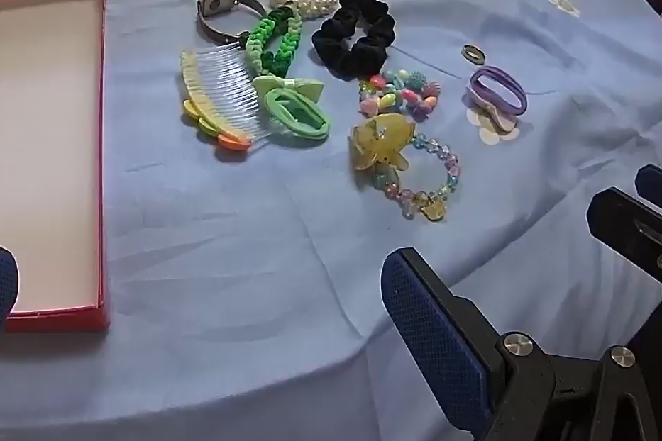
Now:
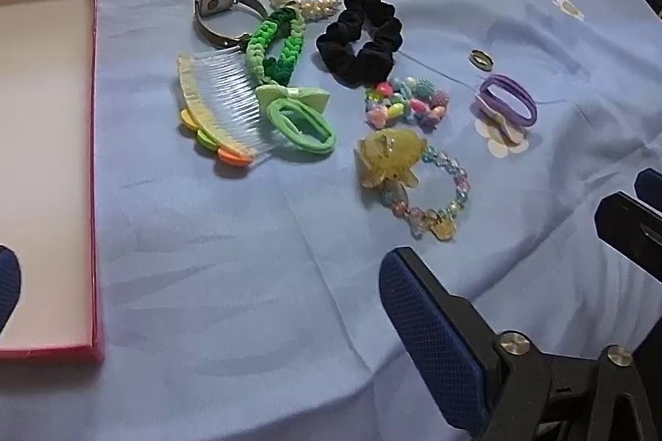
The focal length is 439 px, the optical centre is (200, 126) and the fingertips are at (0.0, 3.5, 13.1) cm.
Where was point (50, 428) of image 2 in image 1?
[56, 392]
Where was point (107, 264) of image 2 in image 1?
[113, 239]
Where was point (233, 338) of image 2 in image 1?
[232, 307]
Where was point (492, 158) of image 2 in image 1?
[483, 145]
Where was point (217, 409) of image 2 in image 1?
[217, 373]
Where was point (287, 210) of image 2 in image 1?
[284, 191]
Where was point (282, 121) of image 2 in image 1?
[279, 109]
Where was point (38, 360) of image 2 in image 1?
[47, 323]
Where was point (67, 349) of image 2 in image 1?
[74, 312]
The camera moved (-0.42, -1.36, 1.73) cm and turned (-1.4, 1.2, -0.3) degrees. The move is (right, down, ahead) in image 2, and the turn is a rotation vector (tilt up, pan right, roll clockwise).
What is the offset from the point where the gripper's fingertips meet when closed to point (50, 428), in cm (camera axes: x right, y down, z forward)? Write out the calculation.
Same point in image 1: (56, 392)
Lens distortion: too large to triangulate
Depth: about 14.5 cm
Right of the camera: about -6.3 cm
Down from the camera: about 12.8 cm
Offset = (right, down, depth) - fingertips = (-6.3, 12.8, 14.5) - (0.0, 3.5, 13.1) = (-6.3, 9.3, 1.4) cm
Would the fingertips close on that exact spot? no
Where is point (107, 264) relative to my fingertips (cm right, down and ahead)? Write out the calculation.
Same point in image 1: (113, 239)
Lens distortion: too large to triangulate
Depth: about 20.1 cm
Right of the camera: about -4.5 cm
Down from the camera: about 6.7 cm
Offset = (right, down, depth) - fingertips = (-4.5, 6.7, 20.1) - (0.0, 3.5, 13.1) = (-4.5, 3.2, 7.0) cm
Would the fingertips close on that exact spot? no
